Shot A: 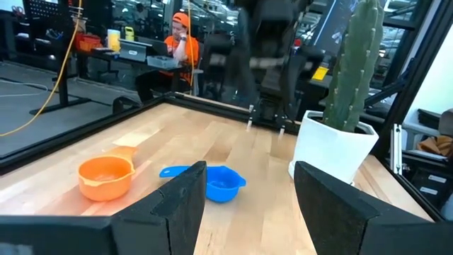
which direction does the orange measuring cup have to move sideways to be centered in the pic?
right
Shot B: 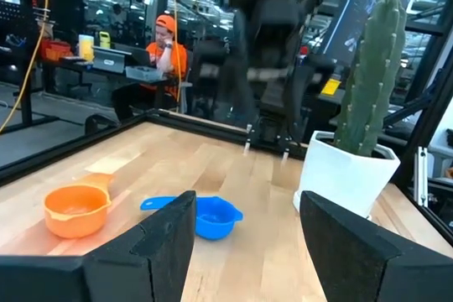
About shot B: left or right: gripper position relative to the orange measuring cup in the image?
right
